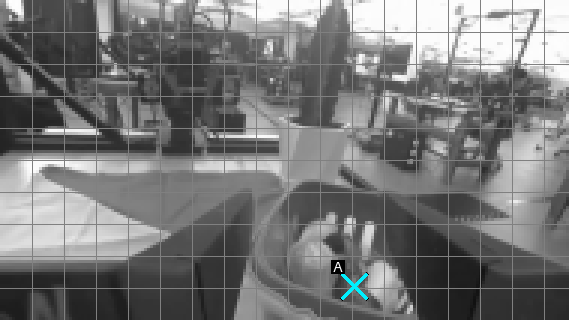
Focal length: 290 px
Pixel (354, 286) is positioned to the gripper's right.
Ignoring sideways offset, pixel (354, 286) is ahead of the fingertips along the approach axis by 121 millimeters.
